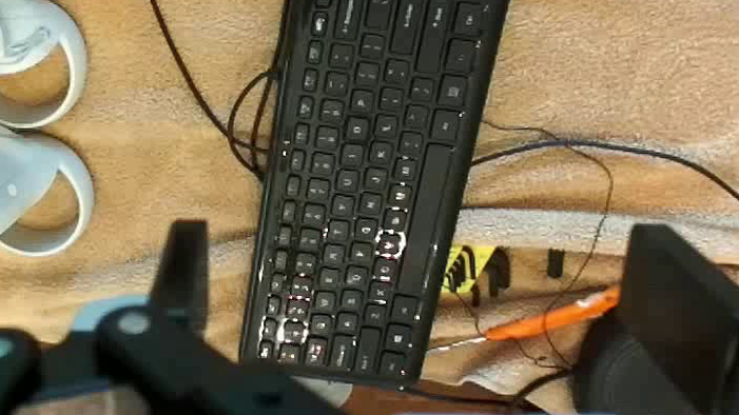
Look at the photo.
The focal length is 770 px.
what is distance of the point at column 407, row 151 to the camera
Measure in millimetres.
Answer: 535 millimeters
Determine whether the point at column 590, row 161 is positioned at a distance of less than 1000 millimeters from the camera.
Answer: yes
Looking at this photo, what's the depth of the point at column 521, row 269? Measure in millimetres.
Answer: 608 millimeters
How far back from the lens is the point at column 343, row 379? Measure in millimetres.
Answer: 593 millimeters
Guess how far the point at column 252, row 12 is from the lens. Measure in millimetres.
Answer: 522 millimeters
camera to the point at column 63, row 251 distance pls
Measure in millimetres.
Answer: 590 millimeters
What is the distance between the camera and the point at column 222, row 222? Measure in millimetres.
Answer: 584 millimeters
